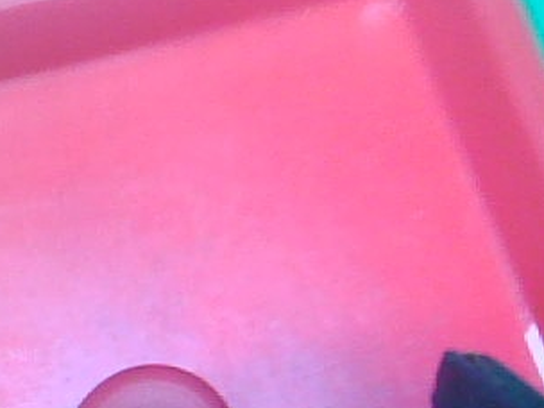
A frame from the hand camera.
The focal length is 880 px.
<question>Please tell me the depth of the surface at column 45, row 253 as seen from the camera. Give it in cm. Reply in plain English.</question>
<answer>27.0 cm from the camera.</answer>
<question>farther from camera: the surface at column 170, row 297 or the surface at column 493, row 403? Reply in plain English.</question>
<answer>Probably the surface at column 170, row 297.</answer>
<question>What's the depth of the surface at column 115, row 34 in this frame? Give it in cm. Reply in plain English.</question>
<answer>28.6 cm.</answer>
